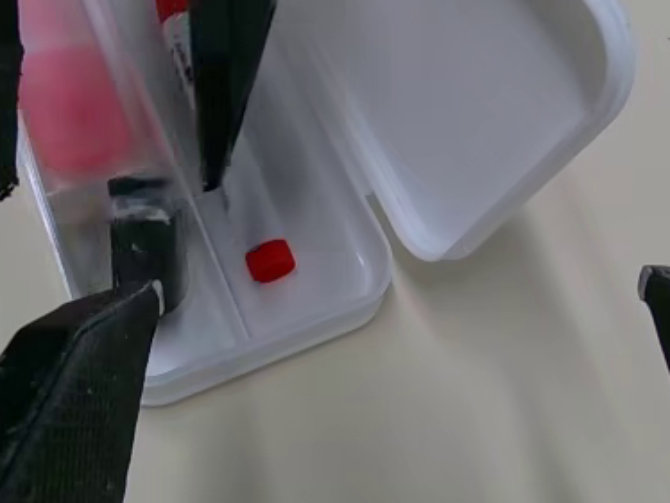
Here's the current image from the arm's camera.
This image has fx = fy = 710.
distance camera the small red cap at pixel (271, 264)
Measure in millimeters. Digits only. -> 203
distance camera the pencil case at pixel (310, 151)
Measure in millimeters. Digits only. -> 224
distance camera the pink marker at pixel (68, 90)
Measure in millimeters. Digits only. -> 210
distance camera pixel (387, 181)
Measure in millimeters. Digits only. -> 215
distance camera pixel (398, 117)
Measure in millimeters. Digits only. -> 205
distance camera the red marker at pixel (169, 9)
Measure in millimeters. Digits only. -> 238
